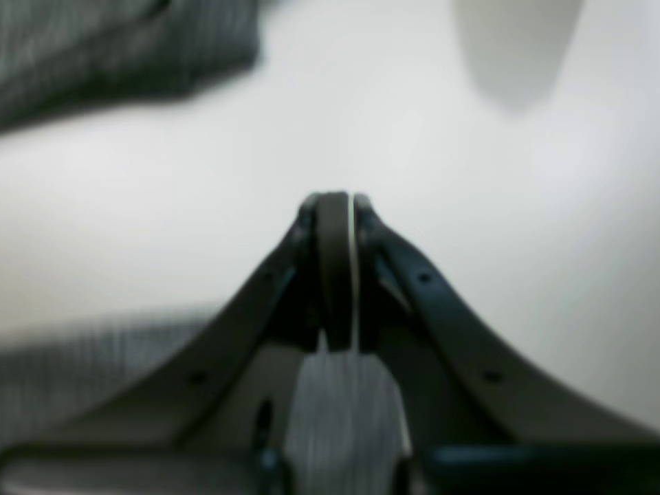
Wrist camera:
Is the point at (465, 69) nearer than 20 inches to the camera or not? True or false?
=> True.
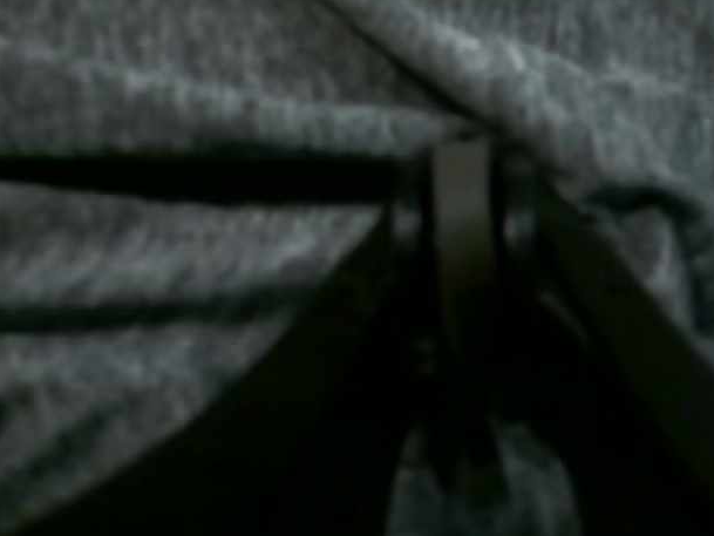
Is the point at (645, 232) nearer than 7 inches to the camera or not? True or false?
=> True.
